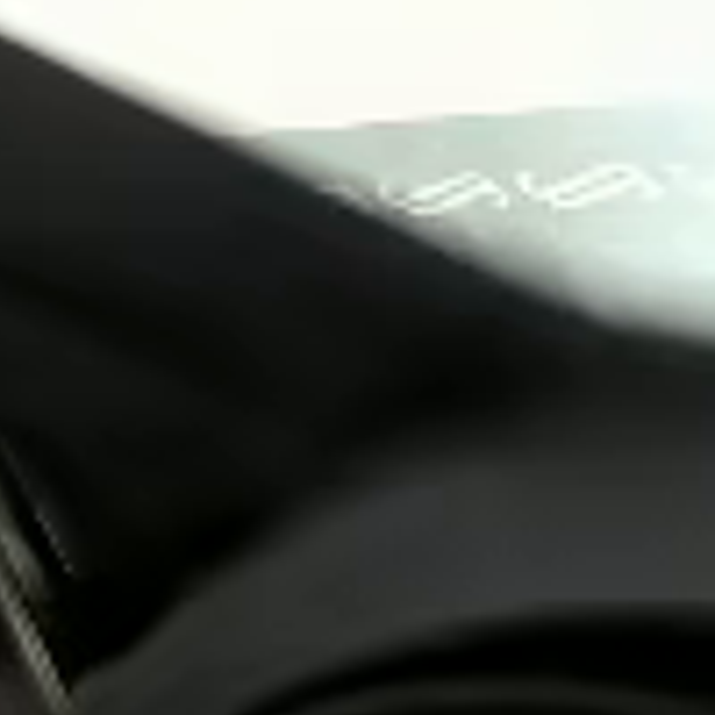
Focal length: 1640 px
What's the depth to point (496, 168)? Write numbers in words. forty-one centimetres
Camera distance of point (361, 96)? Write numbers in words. forty-two centimetres
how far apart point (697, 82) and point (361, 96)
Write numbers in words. eight centimetres
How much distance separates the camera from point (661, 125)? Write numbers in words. forty centimetres
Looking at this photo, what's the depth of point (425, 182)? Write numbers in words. forty-two centimetres
